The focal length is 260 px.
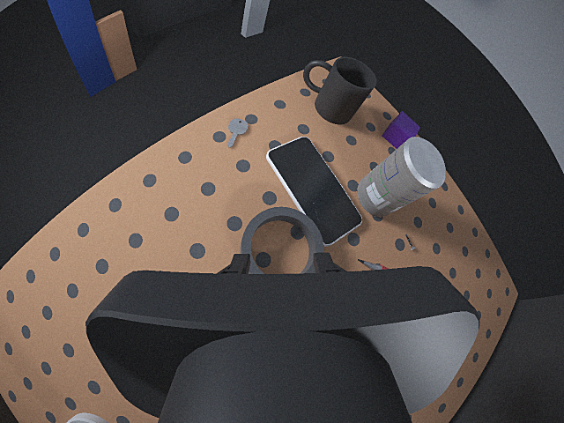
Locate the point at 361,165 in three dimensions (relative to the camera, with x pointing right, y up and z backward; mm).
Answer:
(123, 71, -385)

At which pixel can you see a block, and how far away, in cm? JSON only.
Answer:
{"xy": [400, 129], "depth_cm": 37.7}

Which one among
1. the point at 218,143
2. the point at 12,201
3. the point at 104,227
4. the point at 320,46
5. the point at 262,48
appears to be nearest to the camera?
the point at 104,227

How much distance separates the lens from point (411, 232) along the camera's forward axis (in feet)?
1.21

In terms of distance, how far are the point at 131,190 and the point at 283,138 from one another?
22.3 centimetres

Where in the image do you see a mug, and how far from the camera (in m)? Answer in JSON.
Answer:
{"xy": [337, 91], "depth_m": 0.336}

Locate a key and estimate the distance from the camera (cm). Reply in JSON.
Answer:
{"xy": [236, 129], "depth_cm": 35.2}

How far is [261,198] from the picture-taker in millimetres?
333

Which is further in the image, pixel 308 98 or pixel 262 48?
pixel 262 48

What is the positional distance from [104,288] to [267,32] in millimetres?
1897

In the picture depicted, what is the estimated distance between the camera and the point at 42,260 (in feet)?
0.79

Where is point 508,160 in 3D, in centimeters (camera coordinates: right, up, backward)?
(221.2, 49.6, -184.1)

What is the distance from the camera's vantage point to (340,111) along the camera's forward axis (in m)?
0.37

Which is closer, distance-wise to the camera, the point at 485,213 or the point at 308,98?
the point at 308,98

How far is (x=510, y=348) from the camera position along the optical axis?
0.33m

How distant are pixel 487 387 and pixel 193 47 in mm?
2006

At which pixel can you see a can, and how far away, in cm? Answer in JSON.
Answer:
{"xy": [402, 177], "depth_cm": 26.7}

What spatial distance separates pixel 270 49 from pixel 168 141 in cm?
152.3

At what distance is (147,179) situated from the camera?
0.31m

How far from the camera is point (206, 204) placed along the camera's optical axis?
31.6 centimetres

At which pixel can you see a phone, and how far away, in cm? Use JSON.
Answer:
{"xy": [315, 189], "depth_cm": 34.5}

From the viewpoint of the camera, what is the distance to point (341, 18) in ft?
6.04
